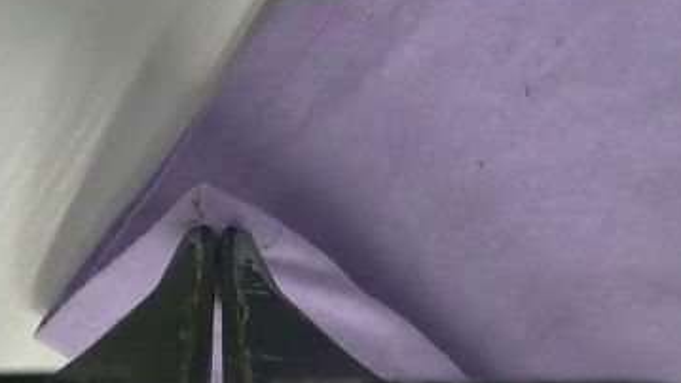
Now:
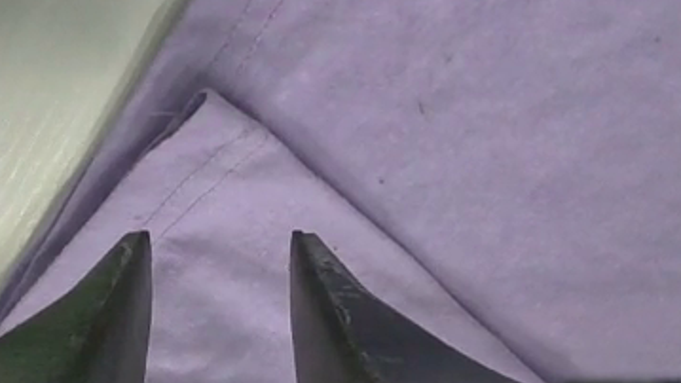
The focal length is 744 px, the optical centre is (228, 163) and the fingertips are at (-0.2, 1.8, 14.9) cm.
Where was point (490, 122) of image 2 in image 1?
[598, 110]
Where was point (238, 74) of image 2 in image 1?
[344, 46]
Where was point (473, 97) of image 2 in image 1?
[582, 83]
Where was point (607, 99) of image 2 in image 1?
out of view
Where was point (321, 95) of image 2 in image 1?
[426, 72]
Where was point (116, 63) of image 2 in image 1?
[224, 28]
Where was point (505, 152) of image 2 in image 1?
[612, 143]
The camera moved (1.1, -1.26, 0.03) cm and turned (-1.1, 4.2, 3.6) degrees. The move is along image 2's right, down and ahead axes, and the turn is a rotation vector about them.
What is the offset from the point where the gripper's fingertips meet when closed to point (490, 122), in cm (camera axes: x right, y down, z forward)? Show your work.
Same point in image 1: (598, 110)
Lens distortion: small
With the camera's turn undone = (598, 110) rotated by (1.1, -4.2, -3.6) degrees = (529, 77)
Disparity in y = 77 − 122 = -45 px
Pixels from centre = 77 − 163 = -86 px
Depth = (focal length × move down − pixels from centre × move ahead) ÷ disparity = (744 × (-1.26) − (-86) × 0.03) ÷ (-45) = (-937.44 − (-2.58)) ÷ (-45) = -934.86 ÷ (-45) = 20.8 cm
Right of the camera = (x − centre x) × depth ÷ focal length = (490 − 228) × 20.8 ÷ 744 = 7.3 cm
Down from the camera = (y − centre y) × depth ÷ focal length = (122 − 163) × 20.8 ÷ 744 = -1.1 cm
From the fingertips = (right, down, depth) − fingertips = (7.3, -1.1, 20.8) − (-0.2, 1.8, 14.9) = (7.5, -2.9, 5.9) cm
Between the fingers? no
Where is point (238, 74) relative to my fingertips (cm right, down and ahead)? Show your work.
Same point in image 1: (344, 46)
Lens distortion: small
With the camera's turn undone = (344, 46) rotated by (1.1, -4.2, -3.6) degrees = (281, 27)
Disparity in y = 27 − 74 = -47 px
Pixels from centre = 27 − 163 = -136 px
Depth = (focal length × move down − pixels from centre × move ahead) ÷ disparity = (744 × (-1.26) − (-136) × 0.03) ÷ (-47) = (-937.44 − (-4.08)) ÷ (-47) = -933.36 ÷ (-47) = 19.9 cm
Right of the camera = (x − centre x) × depth ÷ focal length = (238 − 228) × 19.9 ÷ 744 = 0.3 cm
Down from the camera = (y − centre y) × depth ÷ focal length = (74 − 163) × 19.9 ÷ 744 = -2.4 cm
From the fingertips = (right, down, depth) − fingertips = (0.3, -2.4, 19.9) − (-0.2, 1.8, 14.9) = (0.5, -4.2, 5.0) cm
Between the fingers? no
